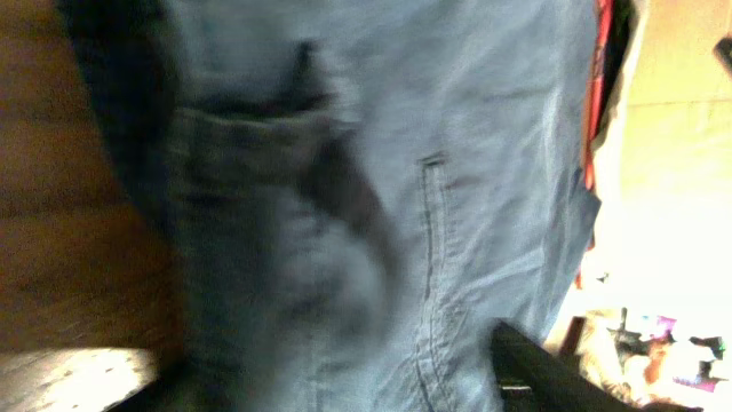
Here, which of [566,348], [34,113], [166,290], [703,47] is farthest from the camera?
[703,47]

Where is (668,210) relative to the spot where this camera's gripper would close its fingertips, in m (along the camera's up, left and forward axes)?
(0.026, -0.756, 0.829)

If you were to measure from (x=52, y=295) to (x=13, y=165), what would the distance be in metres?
0.023

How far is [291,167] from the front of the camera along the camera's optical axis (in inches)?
3.57

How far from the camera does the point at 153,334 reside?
0.080 metres

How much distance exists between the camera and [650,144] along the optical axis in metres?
0.846

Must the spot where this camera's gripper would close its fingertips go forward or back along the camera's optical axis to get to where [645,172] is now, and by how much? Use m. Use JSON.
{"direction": "forward", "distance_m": 0.793}

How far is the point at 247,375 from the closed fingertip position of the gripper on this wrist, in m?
0.029

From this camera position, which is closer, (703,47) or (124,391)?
(124,391)

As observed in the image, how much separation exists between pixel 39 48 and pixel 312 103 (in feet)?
0.172

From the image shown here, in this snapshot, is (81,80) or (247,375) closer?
(81,80)

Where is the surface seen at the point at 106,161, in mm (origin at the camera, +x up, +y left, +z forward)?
(9, 50, 71)

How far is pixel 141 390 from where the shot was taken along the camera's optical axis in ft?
0.197

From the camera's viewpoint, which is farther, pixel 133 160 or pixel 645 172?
pixel 645 172

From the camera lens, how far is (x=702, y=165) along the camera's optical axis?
2.714ft

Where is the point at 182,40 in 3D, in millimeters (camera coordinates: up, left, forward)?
(32, 36, 72)

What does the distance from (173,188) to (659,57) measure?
38.11 inches

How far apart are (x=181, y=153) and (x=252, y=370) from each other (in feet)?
0.172

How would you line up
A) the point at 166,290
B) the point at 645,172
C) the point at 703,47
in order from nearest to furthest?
the point at 166,290 < the point at 703,47 < the point at 645,172

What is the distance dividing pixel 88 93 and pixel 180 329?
2.07 inches

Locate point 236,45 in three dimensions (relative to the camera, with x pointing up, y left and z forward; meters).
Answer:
(0.035, 0.028, 0.079)

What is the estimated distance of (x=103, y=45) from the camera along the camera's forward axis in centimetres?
6.6

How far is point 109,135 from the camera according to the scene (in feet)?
0.230

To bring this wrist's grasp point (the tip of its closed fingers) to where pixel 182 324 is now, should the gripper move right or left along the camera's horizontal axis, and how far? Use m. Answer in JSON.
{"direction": "left", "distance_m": 0.042}

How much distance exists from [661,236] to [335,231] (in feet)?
3.855

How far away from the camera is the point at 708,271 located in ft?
3.195

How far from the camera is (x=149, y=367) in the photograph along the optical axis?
8.0 cm
